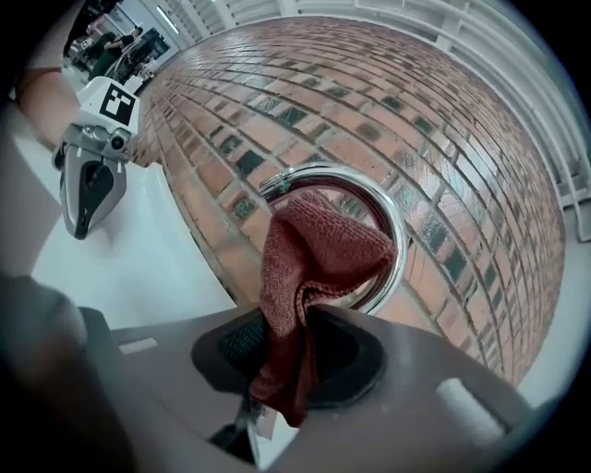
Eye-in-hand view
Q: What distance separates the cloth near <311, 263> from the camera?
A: 87 mm.
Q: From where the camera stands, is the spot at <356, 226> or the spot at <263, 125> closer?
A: The spot at <356, 226>.
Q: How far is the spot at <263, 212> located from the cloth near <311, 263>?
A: 142 mm.
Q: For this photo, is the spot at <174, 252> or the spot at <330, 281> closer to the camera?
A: The spot at <330, 281>.
